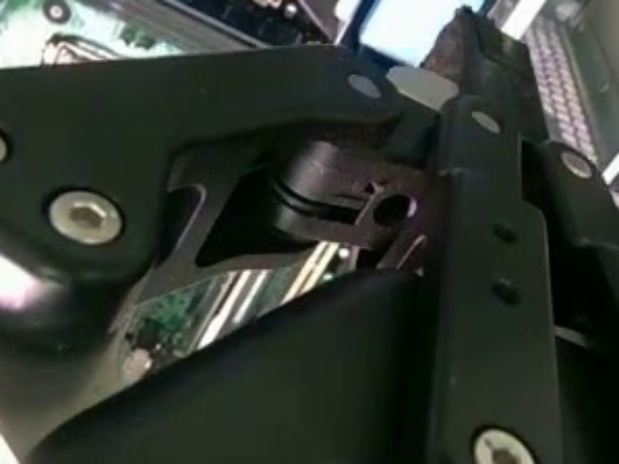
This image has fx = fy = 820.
From the camera's point of view, is the point at (x=234, y=394) or the point at (x=228, y=154) farther away?
(A) the point at (x=228, y=154) (B) the point at (x=234, y=394)
(A)
What's the distance from my viewpoint to the point at (x=96, y=112)?
(A) 3.4 inches (B) 0.7 inches (C) 7.2 inches (D) 1.6 inches
(A)
Can you estimate how far the point at (x=228, y=154) is from the point at (x=301, y=322)?
(A) 1.5 inches (B) 1.0 inches
(B)
what is distance of the point at (x=85, y=119) to the camera
(A) 6.4 inches (B) 3.3 inches
(B)
Could you check if the point at (x=301, y=322) is closer to the camera than 7 inches?
(A) No (B) Yes
(B)
